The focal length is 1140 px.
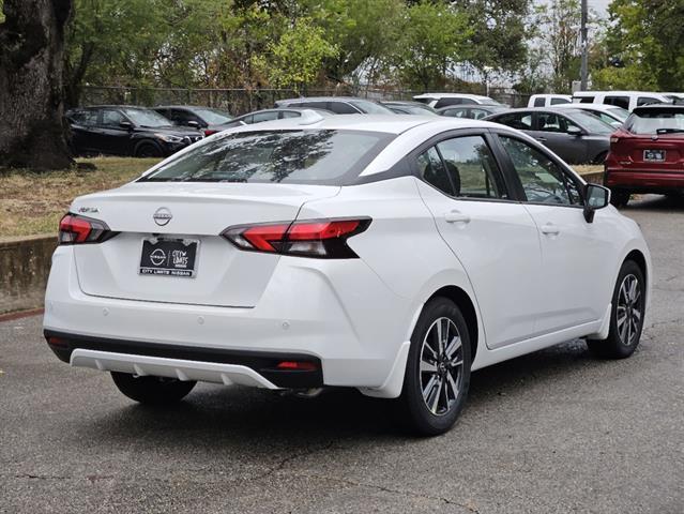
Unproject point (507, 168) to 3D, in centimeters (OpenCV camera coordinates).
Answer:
(96, -51, 659)

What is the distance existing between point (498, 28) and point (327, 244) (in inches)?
2490

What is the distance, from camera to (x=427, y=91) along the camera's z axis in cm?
5497

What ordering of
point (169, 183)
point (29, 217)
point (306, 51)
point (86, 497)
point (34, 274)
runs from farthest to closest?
point (306, 51) > point (29, 217) > point (34, 274) > point (169, 183) > point (86, 497)

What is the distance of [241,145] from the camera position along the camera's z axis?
614 cm

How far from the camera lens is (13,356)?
26.1 feet

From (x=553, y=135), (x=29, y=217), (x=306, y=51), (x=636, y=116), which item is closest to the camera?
(x=29, y=217)

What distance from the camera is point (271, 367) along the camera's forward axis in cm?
498

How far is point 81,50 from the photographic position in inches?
1364

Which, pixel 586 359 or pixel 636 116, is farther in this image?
pixel 636 116

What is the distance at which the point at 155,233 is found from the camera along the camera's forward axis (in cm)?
527

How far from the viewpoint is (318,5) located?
145ft

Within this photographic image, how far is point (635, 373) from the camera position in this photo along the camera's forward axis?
7.20 m

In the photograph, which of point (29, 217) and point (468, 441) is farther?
point (29, 217)

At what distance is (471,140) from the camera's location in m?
6.41

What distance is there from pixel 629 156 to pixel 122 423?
43.7ft

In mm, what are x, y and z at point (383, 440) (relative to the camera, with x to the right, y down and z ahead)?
(205, 902, 5602)

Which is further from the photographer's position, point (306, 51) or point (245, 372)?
point (306, 51)

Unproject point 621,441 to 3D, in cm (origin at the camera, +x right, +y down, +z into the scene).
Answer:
(136, 90, 557)

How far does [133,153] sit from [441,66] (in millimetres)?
32352

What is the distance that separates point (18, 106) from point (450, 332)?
13.0 meters

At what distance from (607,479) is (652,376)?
7.47 ft

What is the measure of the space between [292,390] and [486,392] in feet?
6.42
